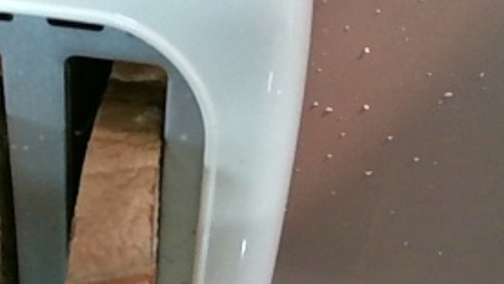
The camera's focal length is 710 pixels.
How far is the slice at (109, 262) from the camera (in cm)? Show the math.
Actual size ≈ 1.8 cm
Edge pixels: (69, 260), (155, 266)
Size in the image = sqrt((155 - 69)^2 + (266 - 260)^2) = 86 px
Depth = focal length * actual size / size in the image = 710 * 1.8 / 86 = 14.9 cm
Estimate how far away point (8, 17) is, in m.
0.167
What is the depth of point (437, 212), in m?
0.352
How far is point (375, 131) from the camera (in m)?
0.337
